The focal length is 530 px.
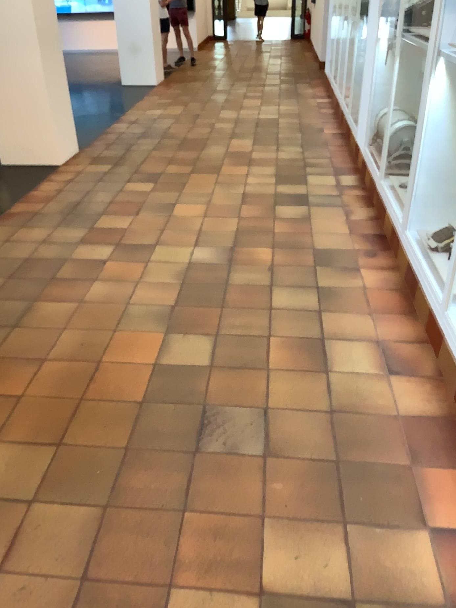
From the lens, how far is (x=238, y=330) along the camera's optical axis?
2.58m

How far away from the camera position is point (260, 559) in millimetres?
1557

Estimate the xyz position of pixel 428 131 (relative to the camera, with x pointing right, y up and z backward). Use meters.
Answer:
(1.07, 0.93, -2.82)

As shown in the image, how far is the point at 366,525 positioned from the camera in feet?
5.42

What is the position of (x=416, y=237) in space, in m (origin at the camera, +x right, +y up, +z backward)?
(1.07, 0.38, -3.01)

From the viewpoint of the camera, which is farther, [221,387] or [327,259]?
[327,259]

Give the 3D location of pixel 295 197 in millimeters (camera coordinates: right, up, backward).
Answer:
(528, 835, -4140)

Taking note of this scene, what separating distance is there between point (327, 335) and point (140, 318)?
0.93m

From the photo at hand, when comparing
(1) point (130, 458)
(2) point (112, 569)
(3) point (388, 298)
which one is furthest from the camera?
(3) point (388, 298)

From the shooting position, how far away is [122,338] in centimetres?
252

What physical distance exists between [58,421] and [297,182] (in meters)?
3.07

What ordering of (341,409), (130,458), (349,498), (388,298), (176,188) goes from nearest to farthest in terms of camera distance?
(349,498) → (130,458) → (341,409) → (388,298) → (176,188)

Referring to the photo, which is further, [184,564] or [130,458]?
[130,458]

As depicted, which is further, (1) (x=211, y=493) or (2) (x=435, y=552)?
(1) (x=211, y=493)

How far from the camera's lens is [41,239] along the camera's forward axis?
3.55m

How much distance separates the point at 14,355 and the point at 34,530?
97 centimetres

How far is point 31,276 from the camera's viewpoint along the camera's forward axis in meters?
3.09

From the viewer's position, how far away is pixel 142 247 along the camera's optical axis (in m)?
3.39

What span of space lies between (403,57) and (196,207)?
68.2 inches

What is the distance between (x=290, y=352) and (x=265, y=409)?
1.30 feet

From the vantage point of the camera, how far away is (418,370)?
2292 mm

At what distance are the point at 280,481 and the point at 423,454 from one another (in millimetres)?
531

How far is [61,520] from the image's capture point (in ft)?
5.49
